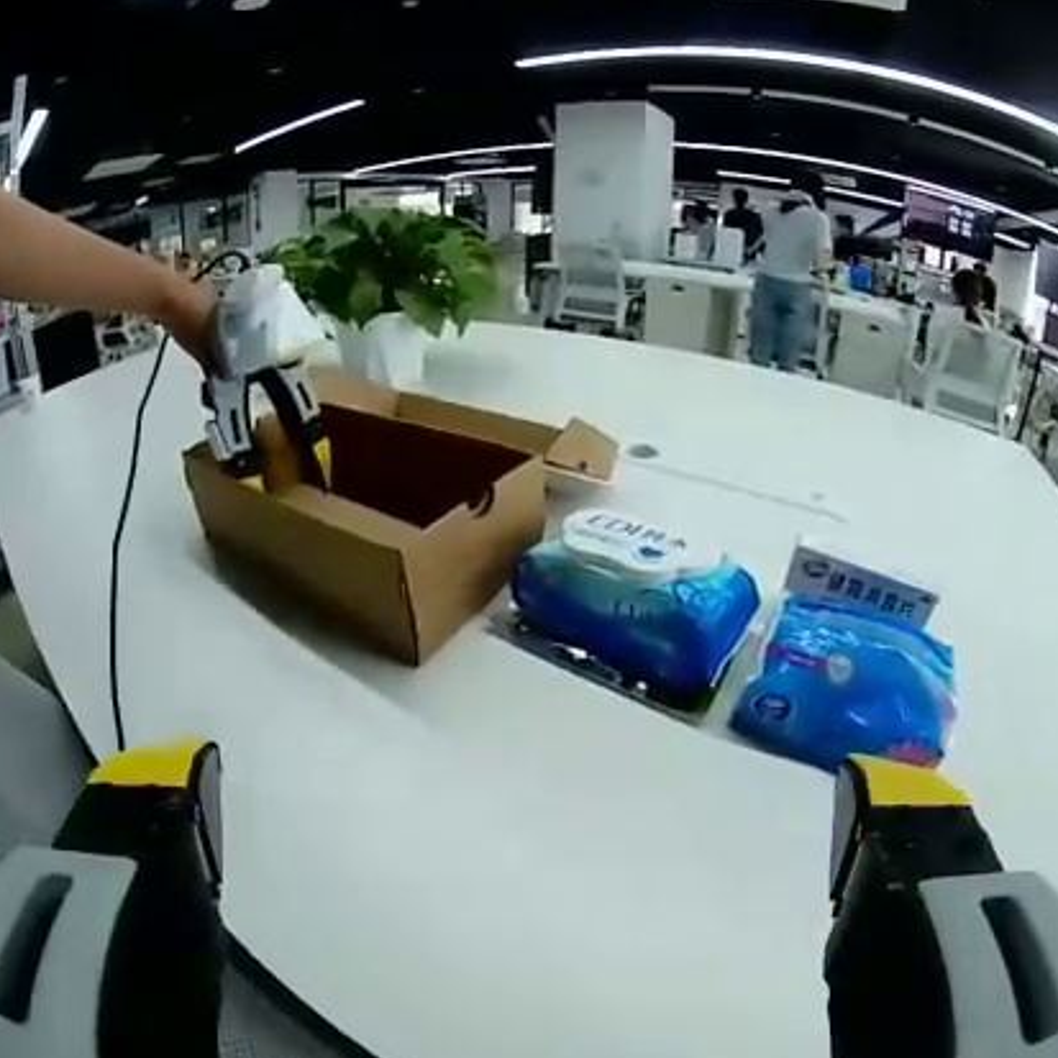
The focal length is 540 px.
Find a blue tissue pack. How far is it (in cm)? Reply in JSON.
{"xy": [636, 595], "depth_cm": 31.0}
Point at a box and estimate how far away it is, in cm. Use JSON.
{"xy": [818, 575], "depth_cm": 34.3}
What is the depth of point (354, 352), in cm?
81.3
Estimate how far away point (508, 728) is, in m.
0.290
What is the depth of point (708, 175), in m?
5.231
